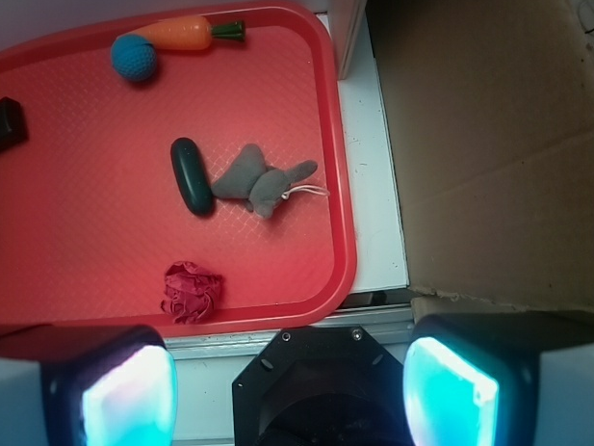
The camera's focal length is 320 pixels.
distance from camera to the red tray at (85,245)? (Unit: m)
about 0.283 m
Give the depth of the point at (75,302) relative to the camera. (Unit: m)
about 0.277 m
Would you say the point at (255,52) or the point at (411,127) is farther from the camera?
the point at (255,52)
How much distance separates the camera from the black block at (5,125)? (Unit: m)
about 0.273 m
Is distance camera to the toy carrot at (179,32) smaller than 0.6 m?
yep
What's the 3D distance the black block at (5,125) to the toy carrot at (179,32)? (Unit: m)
about 0.194 m
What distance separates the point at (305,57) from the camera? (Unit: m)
about 0.306 m
